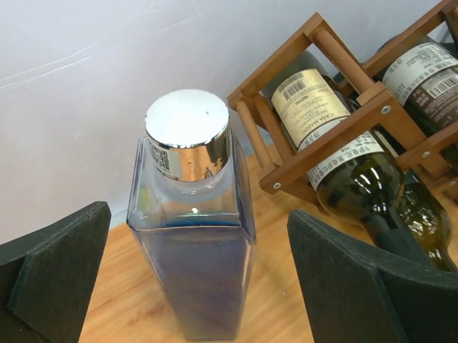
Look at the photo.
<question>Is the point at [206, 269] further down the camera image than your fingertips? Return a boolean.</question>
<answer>True.</answer>
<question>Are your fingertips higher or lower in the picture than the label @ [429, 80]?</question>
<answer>In the picture, the fingertips appear lower than the label @ [429, 80].</answer>
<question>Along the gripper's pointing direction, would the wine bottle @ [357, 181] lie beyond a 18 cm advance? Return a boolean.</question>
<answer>false</answer>
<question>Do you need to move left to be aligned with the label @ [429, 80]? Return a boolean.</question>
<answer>false</answer>
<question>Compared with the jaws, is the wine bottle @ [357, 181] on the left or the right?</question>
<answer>From what I can see, right.</answer>
